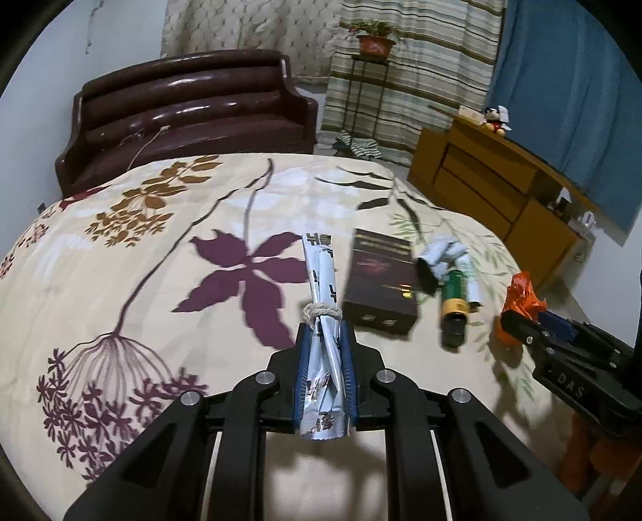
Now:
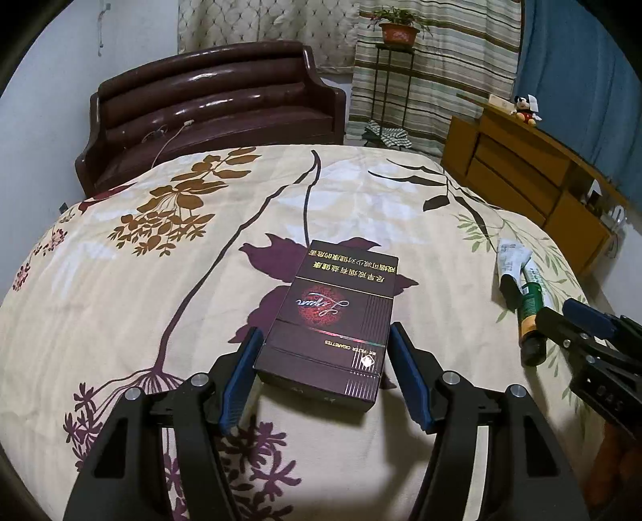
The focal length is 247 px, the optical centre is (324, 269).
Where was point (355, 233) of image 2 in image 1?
[286, 229]
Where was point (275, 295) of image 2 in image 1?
[213, 277]
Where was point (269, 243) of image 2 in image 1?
[213, 237]
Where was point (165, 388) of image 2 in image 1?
[120, 347]
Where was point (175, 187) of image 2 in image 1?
[144, 190]
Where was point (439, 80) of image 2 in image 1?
[412, 91]
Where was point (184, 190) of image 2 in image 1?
[151, 192]
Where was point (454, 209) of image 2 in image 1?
[391, 209]
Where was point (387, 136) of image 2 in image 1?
[357, 146]
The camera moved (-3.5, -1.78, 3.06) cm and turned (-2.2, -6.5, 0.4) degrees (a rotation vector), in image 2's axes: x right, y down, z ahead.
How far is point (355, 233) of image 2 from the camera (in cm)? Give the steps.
Match in image 1: (286, 229)
Lens distortion: small
With the camera's turn undone = (286, 229) rotated by (2.2, 6.5, -0.4) degrees = (314, 220)
Parallax in x = 314 - 355 = -41 px
Pixels from centre = 314 - 324 = -10 px
Depth = (focal length * move right - pixels from centre * move ahead) / parallax = (247 * (-3.5) - (-10) * 3.06) / (-41) = (-864.5 - (-30.6)) / (-41) = -833.9 / (-41) = 20.3 cm
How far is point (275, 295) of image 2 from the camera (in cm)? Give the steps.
Match in image 1: (213, 277)
Lens distortion: too large to triangulate
Depth: about 16.0 cm
